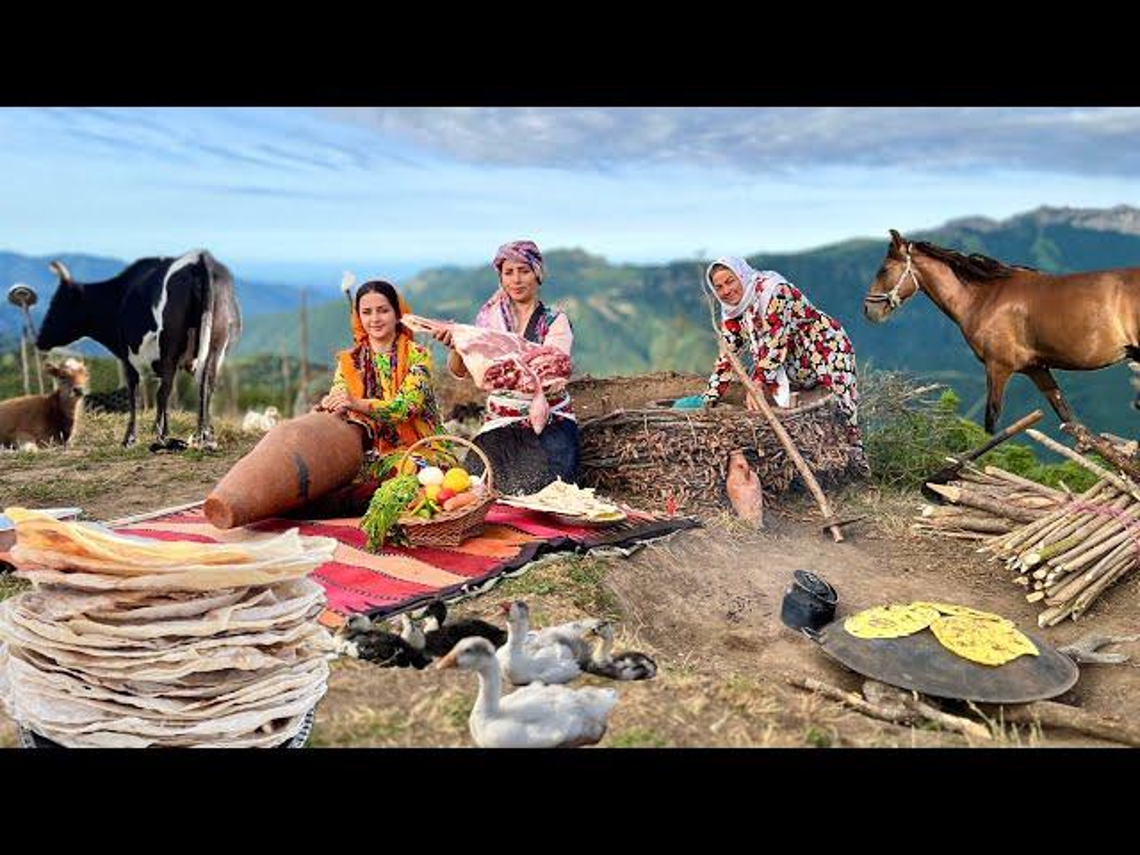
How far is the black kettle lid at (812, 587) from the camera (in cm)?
537.5
